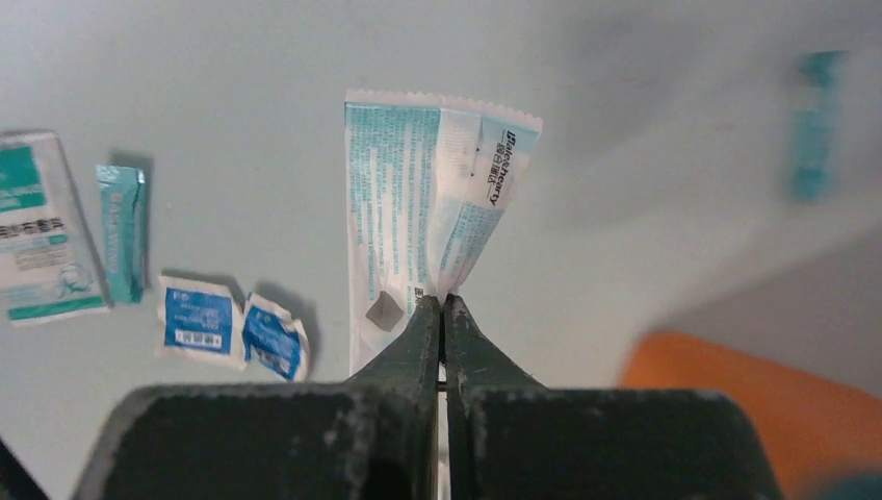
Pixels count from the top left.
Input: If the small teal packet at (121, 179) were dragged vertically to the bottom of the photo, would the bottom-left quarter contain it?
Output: yes
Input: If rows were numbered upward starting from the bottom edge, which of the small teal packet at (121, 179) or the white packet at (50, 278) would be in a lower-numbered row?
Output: the white packet
